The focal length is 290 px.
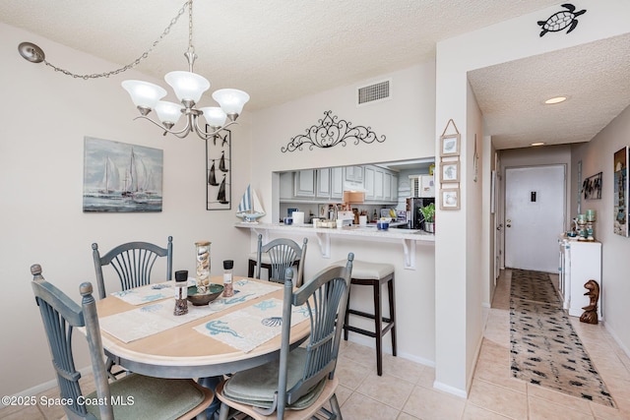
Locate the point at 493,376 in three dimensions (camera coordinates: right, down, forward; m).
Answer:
(1.35, 1.26, 2.21)

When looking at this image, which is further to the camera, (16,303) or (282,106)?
(282,106)

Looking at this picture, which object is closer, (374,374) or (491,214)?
(374,374)

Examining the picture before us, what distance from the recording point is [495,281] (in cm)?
467

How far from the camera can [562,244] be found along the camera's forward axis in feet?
12.4

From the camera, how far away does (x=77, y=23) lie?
190cm

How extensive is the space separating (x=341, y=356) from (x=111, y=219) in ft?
7.34

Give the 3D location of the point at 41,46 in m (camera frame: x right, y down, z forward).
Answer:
(-1.93, -1.15, 2.06)

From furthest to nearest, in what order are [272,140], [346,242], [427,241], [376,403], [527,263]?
[527,263], [272,140], [346,242], [427,241], [376,403]

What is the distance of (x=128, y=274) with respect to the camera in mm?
2189

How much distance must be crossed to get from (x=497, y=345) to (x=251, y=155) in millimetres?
3261

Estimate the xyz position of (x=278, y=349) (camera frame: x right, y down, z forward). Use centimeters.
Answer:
(-15, 55, 115)

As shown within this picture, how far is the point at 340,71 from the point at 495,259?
394 cm

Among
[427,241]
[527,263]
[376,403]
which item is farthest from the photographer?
[527,263]

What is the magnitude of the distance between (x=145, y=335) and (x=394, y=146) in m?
2.21

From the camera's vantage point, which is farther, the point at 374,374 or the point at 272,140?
the point at 272,140

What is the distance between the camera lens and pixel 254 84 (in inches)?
110

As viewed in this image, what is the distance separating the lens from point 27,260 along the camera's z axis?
2.00 meters

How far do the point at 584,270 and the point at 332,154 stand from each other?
3170 mm

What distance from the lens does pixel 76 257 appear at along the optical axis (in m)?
2.22

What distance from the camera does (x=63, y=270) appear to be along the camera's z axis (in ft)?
7.09

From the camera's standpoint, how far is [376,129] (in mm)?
2637

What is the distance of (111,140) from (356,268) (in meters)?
2.26
